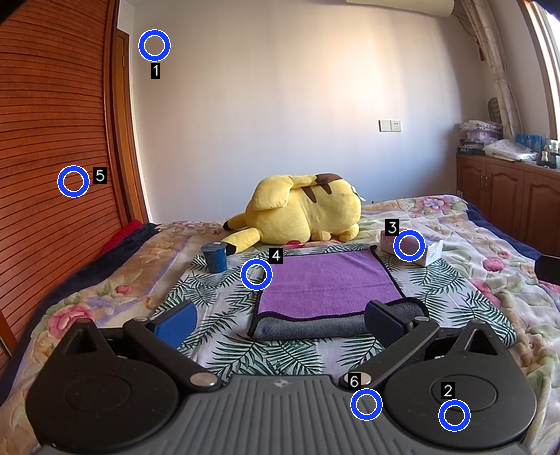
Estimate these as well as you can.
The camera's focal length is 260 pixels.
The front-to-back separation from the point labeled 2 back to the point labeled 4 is 23.4 inches.
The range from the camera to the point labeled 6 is 1.9 inches.
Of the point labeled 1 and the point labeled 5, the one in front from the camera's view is the point labeled 5.
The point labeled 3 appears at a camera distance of 23.3 inches.
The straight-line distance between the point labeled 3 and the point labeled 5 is 39.9 inches.
